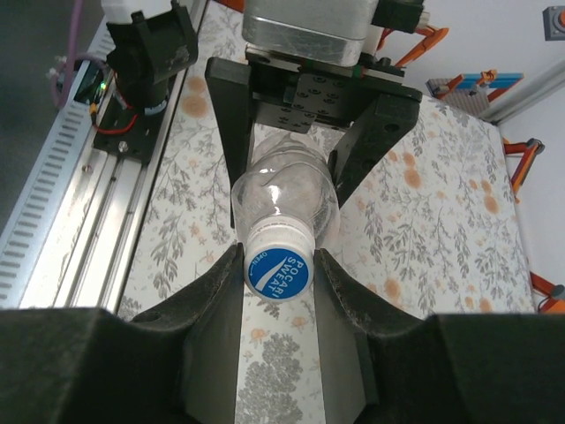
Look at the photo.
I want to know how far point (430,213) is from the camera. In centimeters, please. Depth: 63.2 centimeters.
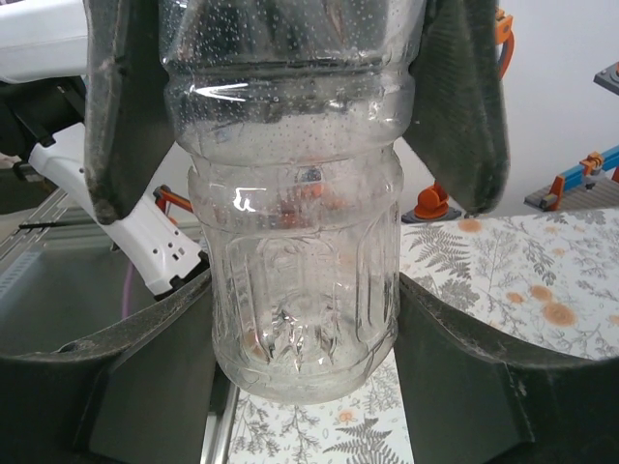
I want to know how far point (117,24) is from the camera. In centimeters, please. Depth: 8.0 centimeters.
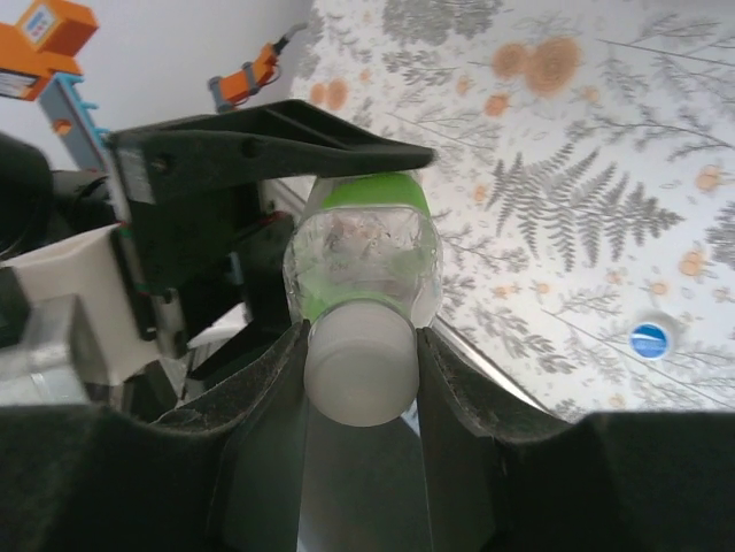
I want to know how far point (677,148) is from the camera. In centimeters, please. Depth: 31.8 centimeters.
